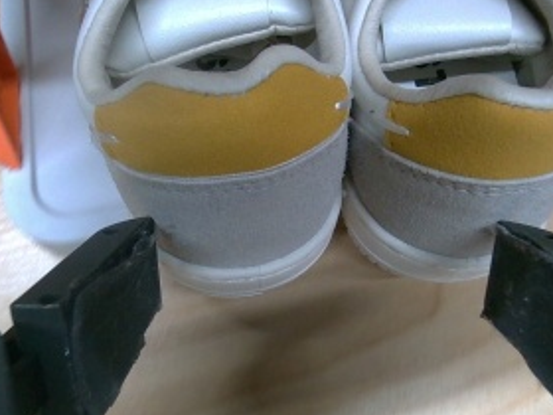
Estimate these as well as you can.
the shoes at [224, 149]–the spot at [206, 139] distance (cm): 0.3
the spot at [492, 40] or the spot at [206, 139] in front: spot at [206, 139]
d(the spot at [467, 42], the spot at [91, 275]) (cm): 8.5
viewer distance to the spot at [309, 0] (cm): 8.8
